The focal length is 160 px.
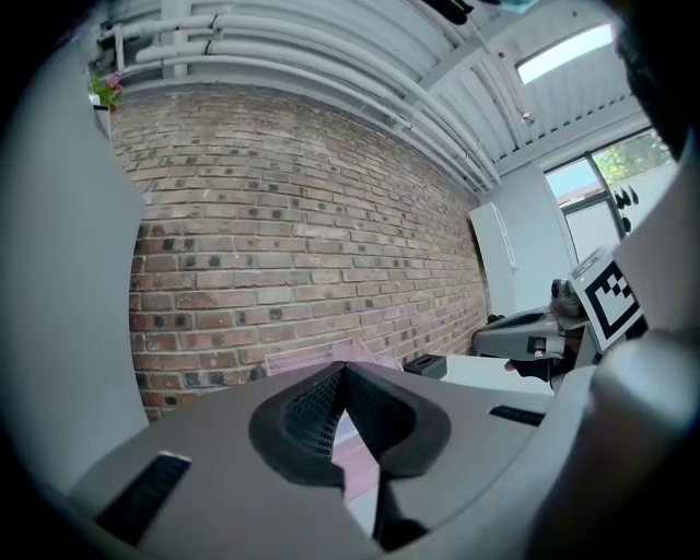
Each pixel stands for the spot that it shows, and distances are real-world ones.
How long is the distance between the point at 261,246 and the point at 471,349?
60.45 inches

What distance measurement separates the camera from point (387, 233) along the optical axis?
808 millimetres

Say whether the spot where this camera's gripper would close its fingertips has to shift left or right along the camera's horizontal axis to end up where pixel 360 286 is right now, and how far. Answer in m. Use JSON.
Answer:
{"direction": "right", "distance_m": 0.041}

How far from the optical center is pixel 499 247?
3.993ft

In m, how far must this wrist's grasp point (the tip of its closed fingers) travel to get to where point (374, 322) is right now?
0.581

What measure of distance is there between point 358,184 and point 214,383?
100.1cm

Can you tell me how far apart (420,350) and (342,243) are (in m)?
0.658

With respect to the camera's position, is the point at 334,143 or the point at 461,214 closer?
the point at 334,143

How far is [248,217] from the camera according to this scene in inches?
19.58

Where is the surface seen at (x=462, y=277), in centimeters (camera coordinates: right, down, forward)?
(89.9, -1.9, 116.0)

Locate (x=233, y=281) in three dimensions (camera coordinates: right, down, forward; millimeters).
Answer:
(-348, 6, 444)

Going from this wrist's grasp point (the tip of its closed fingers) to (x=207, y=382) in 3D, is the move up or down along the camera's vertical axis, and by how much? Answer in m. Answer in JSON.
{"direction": "down", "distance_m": 0.246}

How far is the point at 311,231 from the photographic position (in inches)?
23.78

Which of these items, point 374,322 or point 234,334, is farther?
point 374,322

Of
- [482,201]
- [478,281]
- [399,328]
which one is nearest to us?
[399,328]

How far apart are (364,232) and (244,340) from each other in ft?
2.065

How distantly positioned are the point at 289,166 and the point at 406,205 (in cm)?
70.5

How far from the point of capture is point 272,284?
0.502 m

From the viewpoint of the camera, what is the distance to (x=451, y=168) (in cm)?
161.8

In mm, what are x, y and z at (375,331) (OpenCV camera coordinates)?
(113, 217, 663)

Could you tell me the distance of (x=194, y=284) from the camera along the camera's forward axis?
38.3 cm

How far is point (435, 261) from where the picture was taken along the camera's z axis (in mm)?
990

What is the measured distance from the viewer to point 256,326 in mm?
456

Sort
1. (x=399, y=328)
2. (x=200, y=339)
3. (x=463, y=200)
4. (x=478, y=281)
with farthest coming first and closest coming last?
(x=463, y=200)
(x=478, y=281)
(x=399, y=328)
(x=200, y=339)

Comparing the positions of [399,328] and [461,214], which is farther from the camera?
[461,214]

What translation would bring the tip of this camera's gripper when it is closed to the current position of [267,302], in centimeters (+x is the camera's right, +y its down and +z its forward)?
(-26.1, 1.8, 37.5)

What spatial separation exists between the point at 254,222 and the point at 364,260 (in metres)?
0.452
